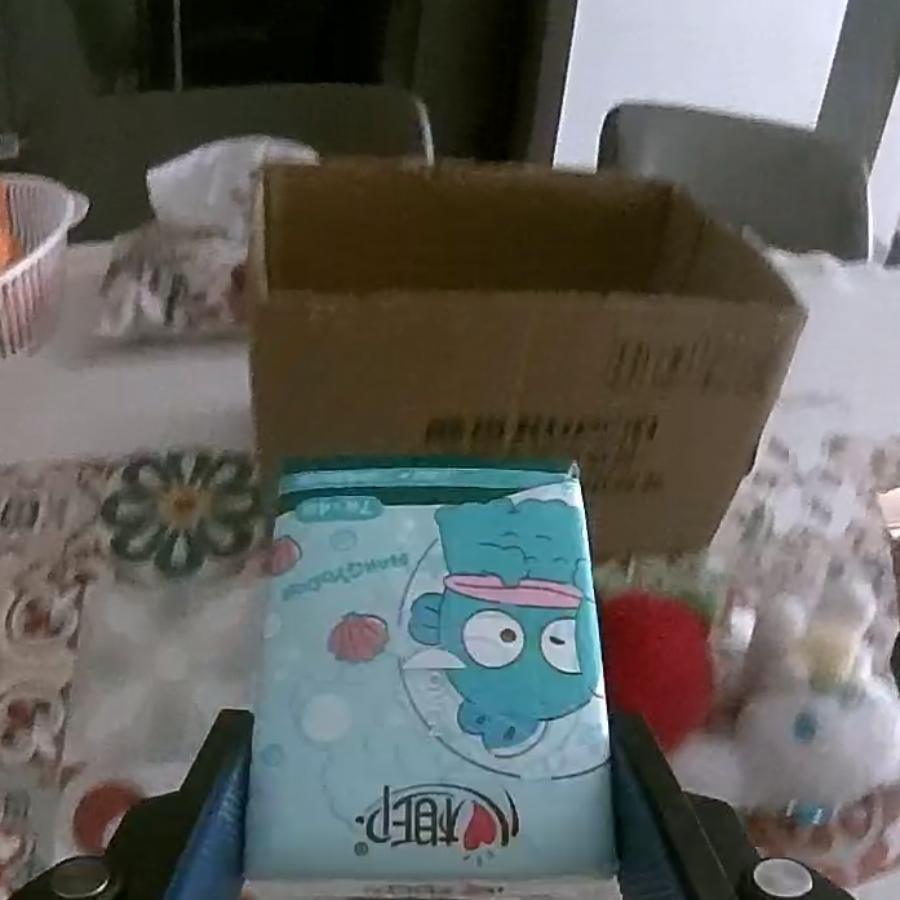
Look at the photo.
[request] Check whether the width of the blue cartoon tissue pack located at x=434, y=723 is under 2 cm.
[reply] nope
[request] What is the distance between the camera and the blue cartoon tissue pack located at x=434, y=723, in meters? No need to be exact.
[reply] 0.10 m
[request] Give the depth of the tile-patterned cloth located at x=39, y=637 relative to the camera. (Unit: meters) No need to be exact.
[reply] 0.34 m
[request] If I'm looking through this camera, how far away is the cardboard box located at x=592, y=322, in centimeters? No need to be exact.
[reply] 29 cm
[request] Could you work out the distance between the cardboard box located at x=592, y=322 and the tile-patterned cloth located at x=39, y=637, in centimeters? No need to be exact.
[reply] 28 cm
